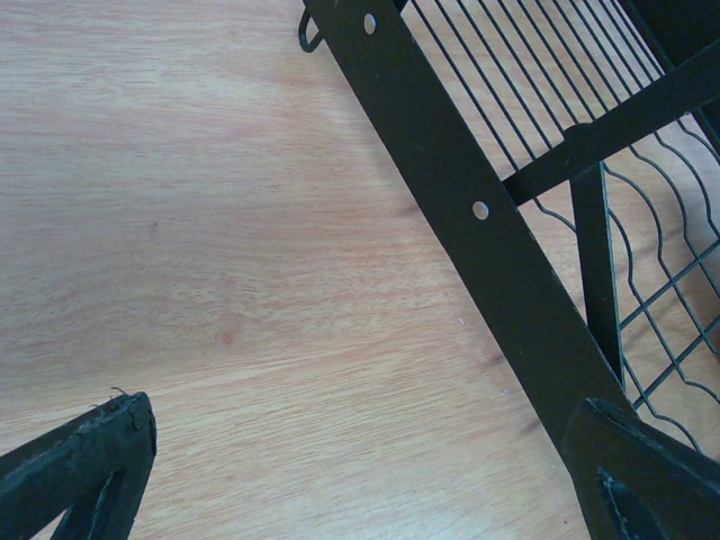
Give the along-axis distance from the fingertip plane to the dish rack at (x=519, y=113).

roughly 0.227 m

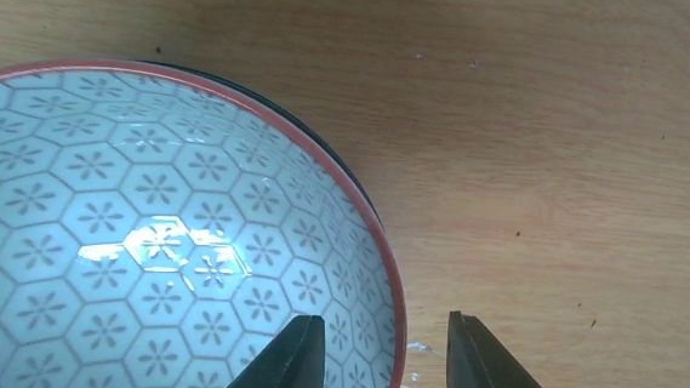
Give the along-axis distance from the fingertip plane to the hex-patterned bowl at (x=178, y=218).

roughly 0.049 m

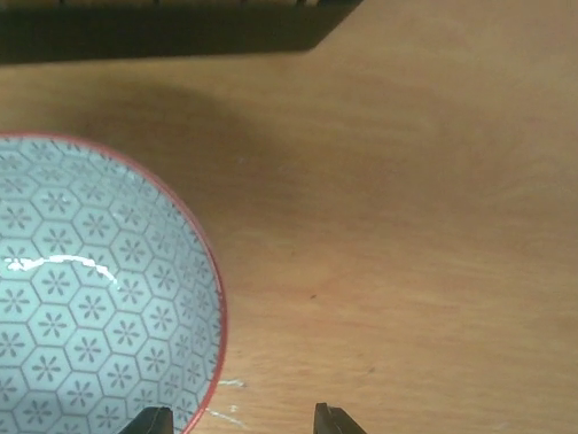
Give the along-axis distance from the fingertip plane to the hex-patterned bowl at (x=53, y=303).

roughly 0.084 m

